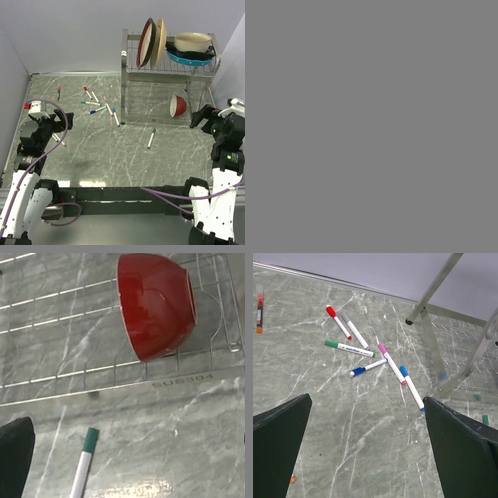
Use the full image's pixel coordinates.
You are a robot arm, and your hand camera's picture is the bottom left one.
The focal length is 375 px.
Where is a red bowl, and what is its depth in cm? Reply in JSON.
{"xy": [158, 303], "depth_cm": 34.5}
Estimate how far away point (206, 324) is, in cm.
46.6
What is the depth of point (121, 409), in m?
0.463
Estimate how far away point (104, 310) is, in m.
0.523
